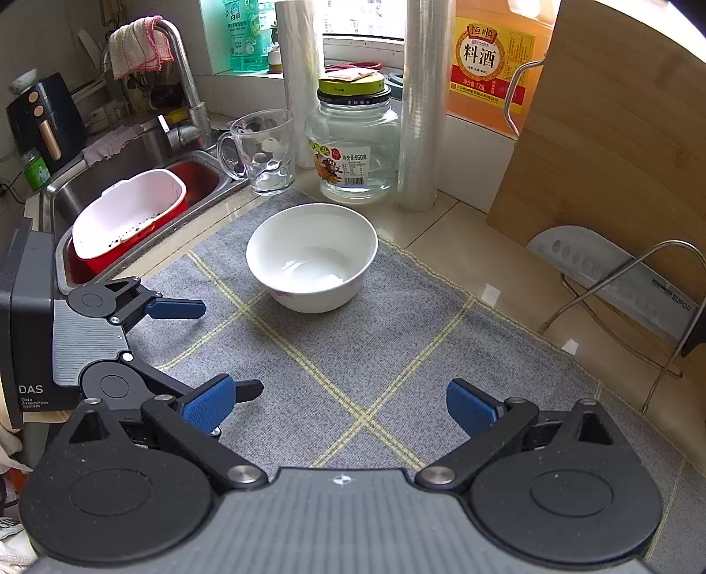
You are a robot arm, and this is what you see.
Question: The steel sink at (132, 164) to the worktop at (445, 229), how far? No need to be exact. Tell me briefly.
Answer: Around 84 cm.

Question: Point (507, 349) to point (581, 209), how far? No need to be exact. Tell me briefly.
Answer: Around 14 cm.

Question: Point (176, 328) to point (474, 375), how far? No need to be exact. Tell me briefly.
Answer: Around 27 cm.

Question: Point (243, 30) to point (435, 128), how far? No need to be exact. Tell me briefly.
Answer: Around 49 cm.

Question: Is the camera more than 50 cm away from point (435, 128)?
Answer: No.

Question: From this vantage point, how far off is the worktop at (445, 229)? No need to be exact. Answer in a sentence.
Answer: The depth is 35 cm.

